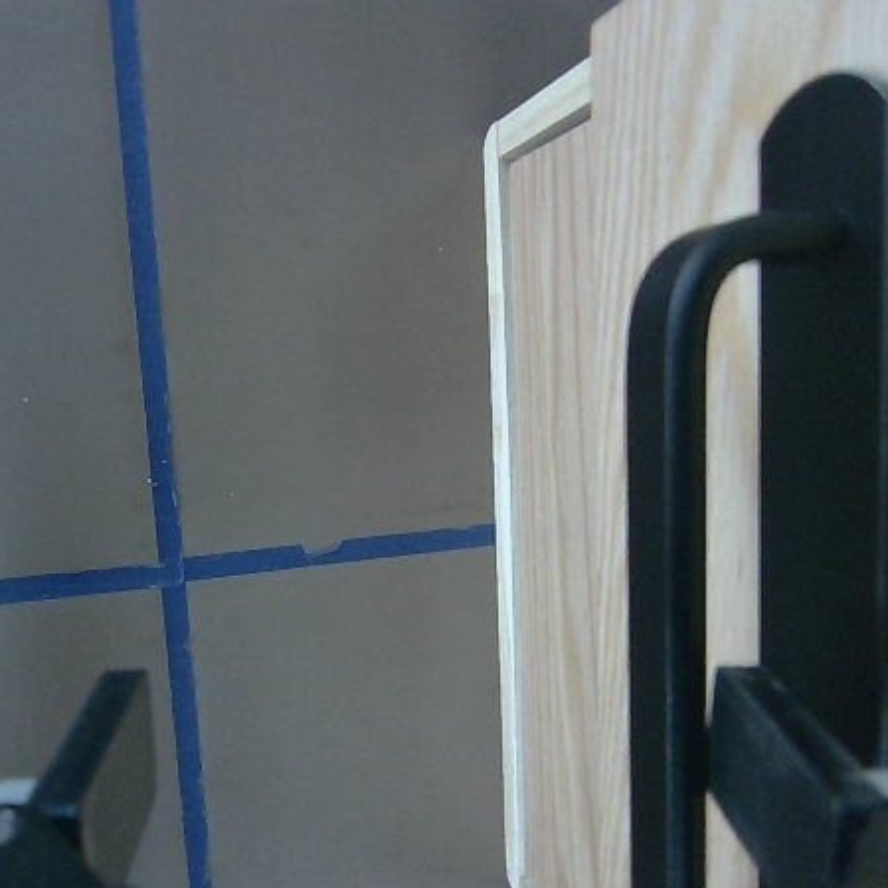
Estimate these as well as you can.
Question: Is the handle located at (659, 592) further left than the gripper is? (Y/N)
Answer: N

